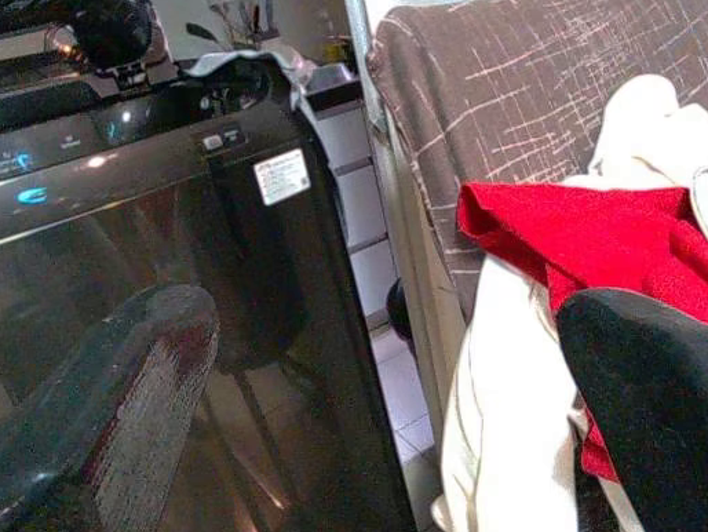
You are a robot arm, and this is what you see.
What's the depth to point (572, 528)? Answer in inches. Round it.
about 14 in
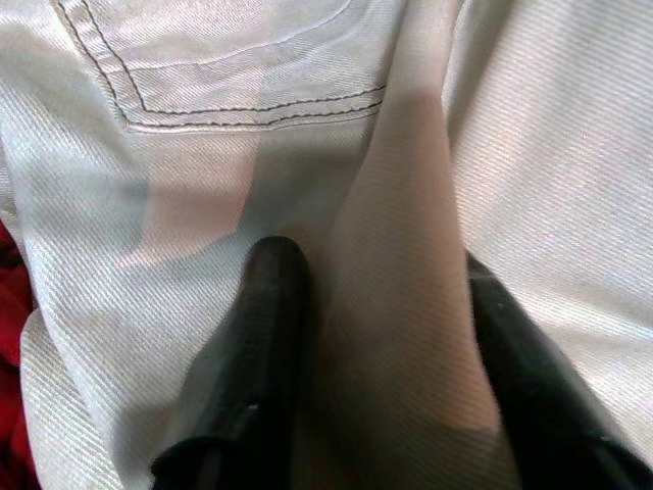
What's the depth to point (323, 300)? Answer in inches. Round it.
about 3 in
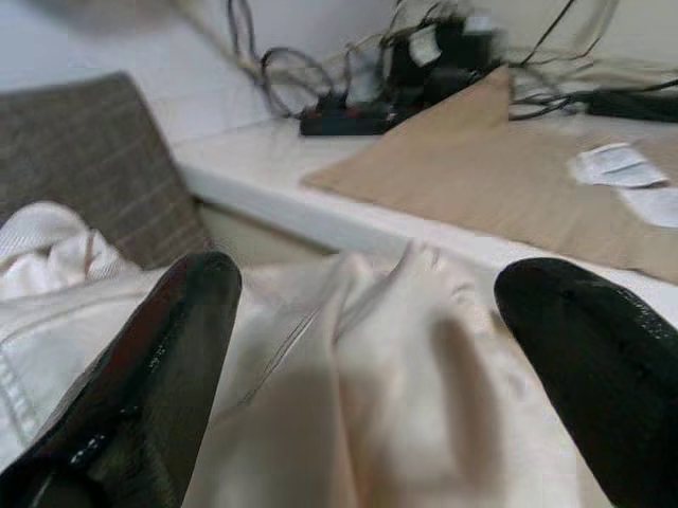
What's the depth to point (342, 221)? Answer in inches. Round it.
about 13 in
